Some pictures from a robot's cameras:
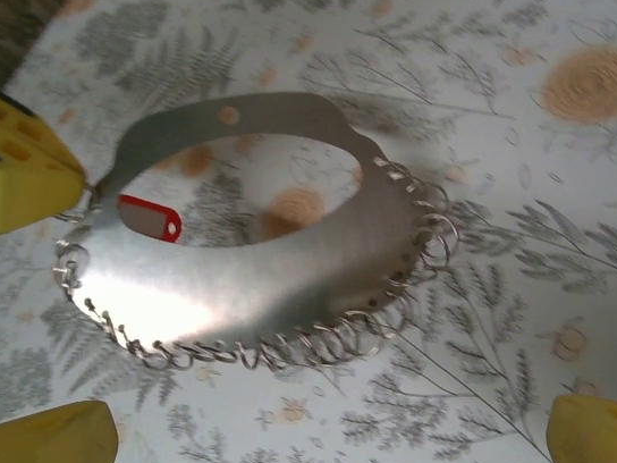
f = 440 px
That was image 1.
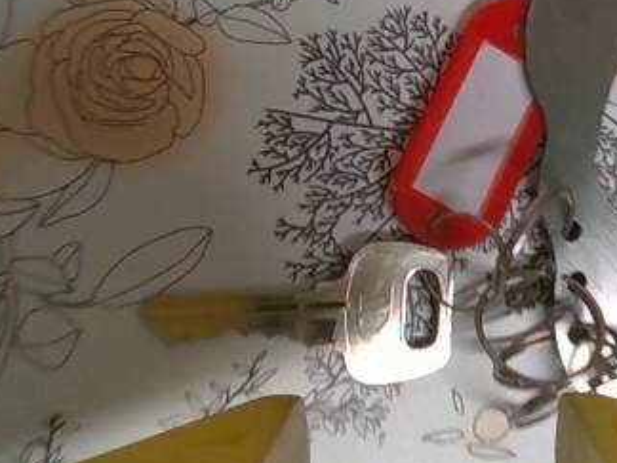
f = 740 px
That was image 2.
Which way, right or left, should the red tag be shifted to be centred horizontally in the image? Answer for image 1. Right.
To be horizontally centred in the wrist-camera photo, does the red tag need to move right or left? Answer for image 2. Left.
